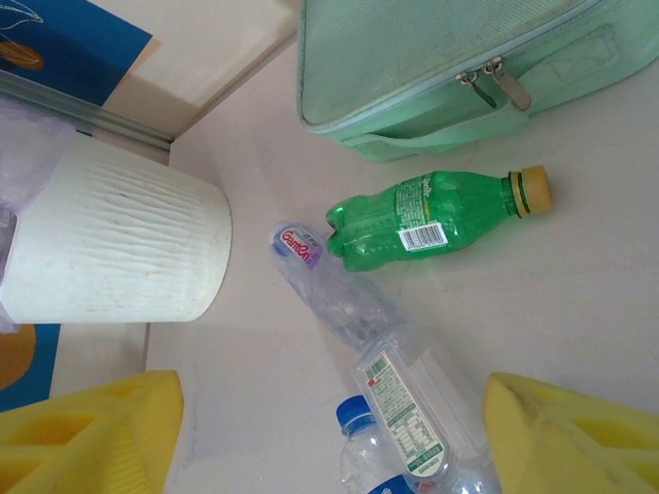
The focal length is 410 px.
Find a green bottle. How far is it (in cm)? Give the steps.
Position in the image: (436, 213)
Edges: (327, 239), (547, 186)
Span in the image = sqrt((547 - 327)**2 + (239 - 186)**2) = 226 px
Actual span ~ 16.1 cm
Depth = focal length * actual span / span in the image = 410 * 16.1 / 226 = 29.2 cm
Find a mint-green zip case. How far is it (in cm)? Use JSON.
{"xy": [402, 77], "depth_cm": 26.8}
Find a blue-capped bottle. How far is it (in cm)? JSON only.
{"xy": [369, 465], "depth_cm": 29.2}
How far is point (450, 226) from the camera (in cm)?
26.8
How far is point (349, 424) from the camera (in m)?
0.316
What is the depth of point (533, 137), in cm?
28.6
